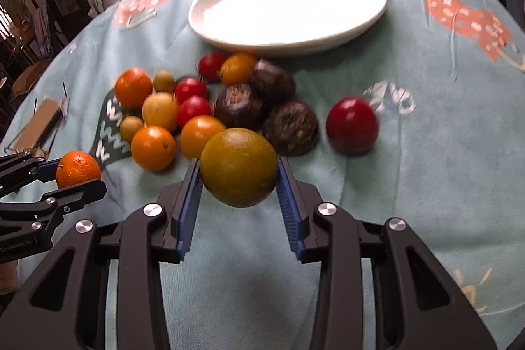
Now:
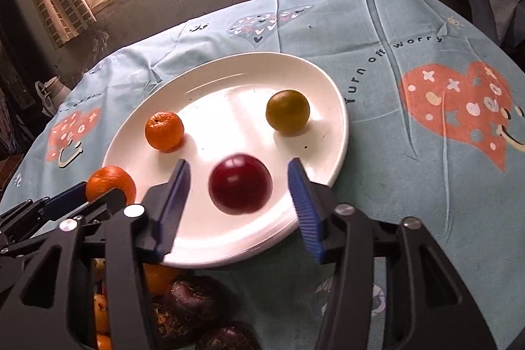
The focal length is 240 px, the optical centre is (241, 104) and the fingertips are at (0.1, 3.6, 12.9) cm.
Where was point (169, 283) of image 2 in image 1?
[251, 67]
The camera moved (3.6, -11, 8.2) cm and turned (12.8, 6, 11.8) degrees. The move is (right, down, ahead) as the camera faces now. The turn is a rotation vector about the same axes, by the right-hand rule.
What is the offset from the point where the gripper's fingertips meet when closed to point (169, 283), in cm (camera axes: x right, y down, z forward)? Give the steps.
Match in image 1: (251, 67)
Lens distortion: too large to triangulate
Depth by eye ≈ 12.7 cm
Right of the camera ≈ -5.0 cm
Down from the camera ≈ 12.5 cm
Offset = (right, down, depth) - fingertips = (-5.0, 12.5, 12.7) - (0.1, 3.6, 12.9) = (-5.1, 8.9, -0.2) cm
Between the fingers? no
